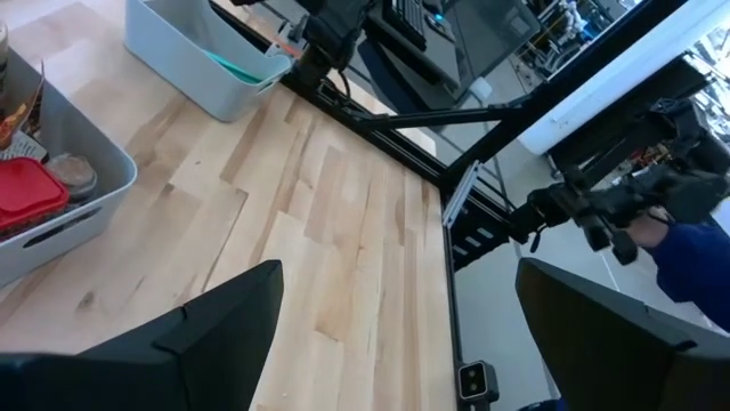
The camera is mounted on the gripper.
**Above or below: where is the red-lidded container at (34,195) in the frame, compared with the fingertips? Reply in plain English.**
In the frame, the red-lidded container at (34,195) is above the fingertips.

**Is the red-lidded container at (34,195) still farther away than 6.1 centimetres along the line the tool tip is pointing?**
yes

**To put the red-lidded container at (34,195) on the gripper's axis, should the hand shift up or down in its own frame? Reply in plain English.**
For pointing at the red-lidded container at (34,195), the required vertical shift in the tool frame is down.

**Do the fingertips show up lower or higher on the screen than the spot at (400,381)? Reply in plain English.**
The fingertips are higher in the picture.

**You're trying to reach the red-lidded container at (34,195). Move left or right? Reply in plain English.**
To grasp the red-lidded container at (34,195), the jaws have to slide left.

